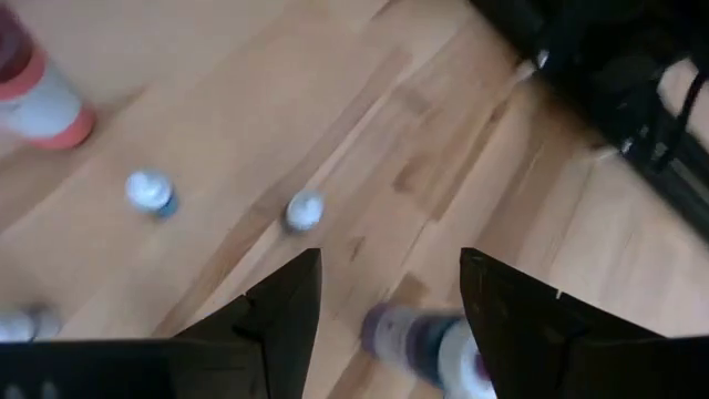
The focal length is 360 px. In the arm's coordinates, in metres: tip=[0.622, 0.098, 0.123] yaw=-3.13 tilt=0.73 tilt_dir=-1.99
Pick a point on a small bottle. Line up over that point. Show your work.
Small bottle: at (45, 114)
Spot straight below the gripper: (309, 284)
Offset right in the image ≈ -0.126 m
Offset up in the image ≈ 0.064 m
Image right, in the arm's axes = (cos(yaw), sin(yaw)) = (cos(-3.13), sin(-3.13)) = (-1.000, -0.012)
Image up, in the arm's axes = (-sin(yaw), cos(yaw)) = (0.012, -1.000)
Move = offset right × image right + offset up × image up = -0.126 × (-1.000, -0.012) + 0.064 × (0.012, -1.000) = (0.127, -0.062) m
Target = tip + move = (0.622, 0.098) + (0.127, -0.062) = (0.749, 0.036) m
Length of the move = √(0.127² + (-0.062)²) = 0.141 m
Lined up already (within 0.02 m)? 0.141 ≥ 0.02, so no
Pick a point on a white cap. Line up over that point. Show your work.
White cap: at (149, 186)
Spot straight below the gripper: (309, 284)
Offset right in the image ≈ -0.083 m
Offset up in the image ≈ 0.037 m
Image right, in the arm's axes = (cos(yaw), sin(yaw)) = (cos(-3.13), sin(-3.13)) = (-1.000, -0.012)
Image up, in the arm's axes = (-sin(yaw), cos(yaw)) = (0.012, -1.000)
Move = offset right × image right + offset up × image up = -0.083 × (-1.000, -0.012) + 0.037 × (0.012, -1.000) = (0.083, -0.036) m
Target = tip + move = (0.622, 0.098) + (0.083, -0.036) = (0.705, 0.062) m
Length of the move = √(0.083² + (-0.036)²) = 0.090 m
Lined up already (within 0.02 m)? 0.090 ≥ 0.02, so no
